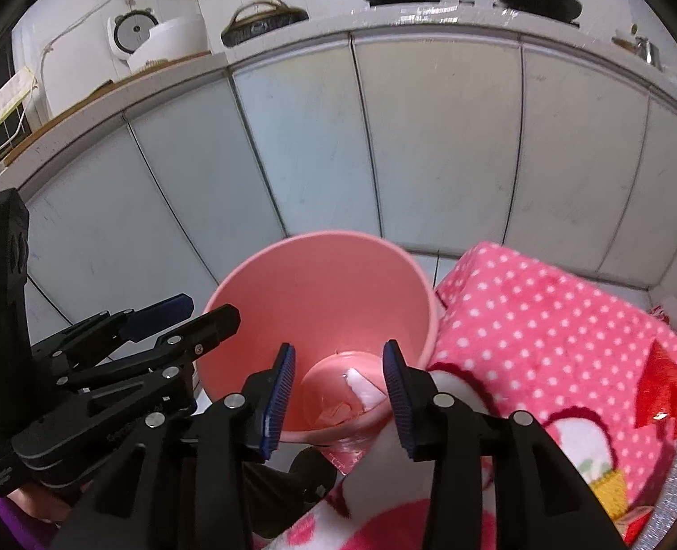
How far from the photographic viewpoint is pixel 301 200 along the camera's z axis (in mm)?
899

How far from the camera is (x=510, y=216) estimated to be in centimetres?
65.7

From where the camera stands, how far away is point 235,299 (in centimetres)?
28.9

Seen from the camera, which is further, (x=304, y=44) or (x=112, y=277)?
(x=304, y=44)

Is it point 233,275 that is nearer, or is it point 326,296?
point 233,275

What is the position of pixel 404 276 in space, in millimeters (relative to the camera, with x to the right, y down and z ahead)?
(63, 1, 258)

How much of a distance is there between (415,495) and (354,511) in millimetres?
38

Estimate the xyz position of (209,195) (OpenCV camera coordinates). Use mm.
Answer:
(-351, -216, 670)

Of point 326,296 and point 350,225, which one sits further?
point 350,225

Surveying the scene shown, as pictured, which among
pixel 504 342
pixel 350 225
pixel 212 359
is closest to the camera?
pixel 504 342

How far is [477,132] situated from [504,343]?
0.57 m

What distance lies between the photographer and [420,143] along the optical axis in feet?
2.03

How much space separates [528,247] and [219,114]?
0.99m

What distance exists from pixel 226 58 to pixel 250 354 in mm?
790

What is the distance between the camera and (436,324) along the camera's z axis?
0.648ft

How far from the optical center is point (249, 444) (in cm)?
6.2

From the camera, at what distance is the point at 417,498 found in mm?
121

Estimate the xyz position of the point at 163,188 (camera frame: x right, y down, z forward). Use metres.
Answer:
(-0.409, -0.203, 0.527)

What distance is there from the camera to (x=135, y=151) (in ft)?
1.41

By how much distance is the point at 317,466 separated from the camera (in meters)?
0.48

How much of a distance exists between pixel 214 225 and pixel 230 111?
348mm

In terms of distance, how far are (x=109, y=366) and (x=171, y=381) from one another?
37 mm

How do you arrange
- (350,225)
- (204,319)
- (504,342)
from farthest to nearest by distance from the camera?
(350,225), (504,342), (204,319)
